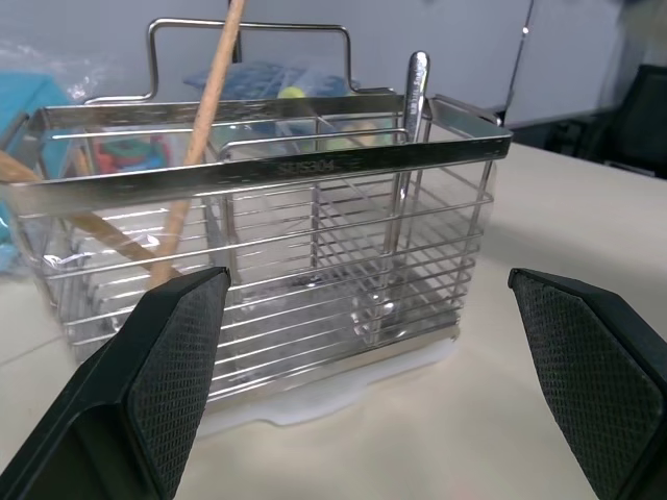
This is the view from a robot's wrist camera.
Determine whether the spot at x=167, y=440 is positioned farther from the camera than the spot at x=279, y=363. Yes or no?
No

Has the metal spoon located at x=417, y=116 got more than 60cm of space between it and the camera? Yes or no?
No

Depth-wise, which is further back, the spot at x=361, y=339 or the spot at x=403, y=205?
spot at x=361, y=339

Say the depth of the spot at x=68, y=217. [cm]
13.3

